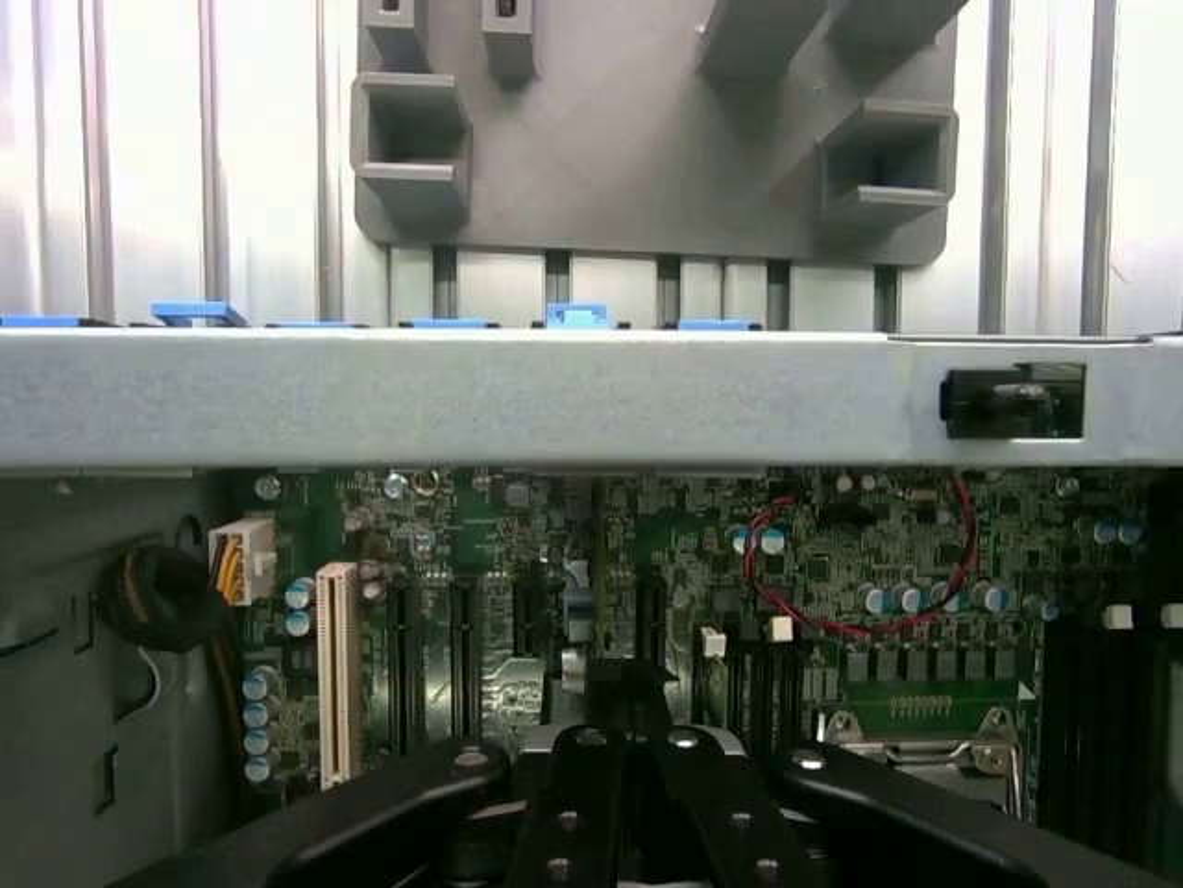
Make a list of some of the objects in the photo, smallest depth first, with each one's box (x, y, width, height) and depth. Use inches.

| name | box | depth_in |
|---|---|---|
| silver metal bar | [0, 329, 1183, 141] | 3.4 |
| blue plastic clip | [545, 303, 67, 26] | 5.1 |
| black cable bundle | [96, 544, 133, 109] | 7.1 |
| white power connector | [209, 518, 68, 89] | 8.6 |
| white expansion slot | [316, 562, 46, 226] | 9.0 |
| black memory slot | [449, 575, 32, 161] | 9.4 |
| black memory slot | [634, 564, 33, 104] | 9.5 |
| black memory slot | [386, 575, 39, 180] | 9.5 |
| black memory slot | [512, 561, 50, 111] | 9.6 |
| red cable | [743, 475, 235, 163] | 9.6 |
| green circuit board | [235, 468, 911, 344] | 9.7 |
| gray plastic tray | [353, 0, 612, 265] | 10.0 |
| silver metal bar | [1079, 0, 39, 335] | 10.5 |
| silver metal bar | [978, 0, 35, 335] | 10.5 |

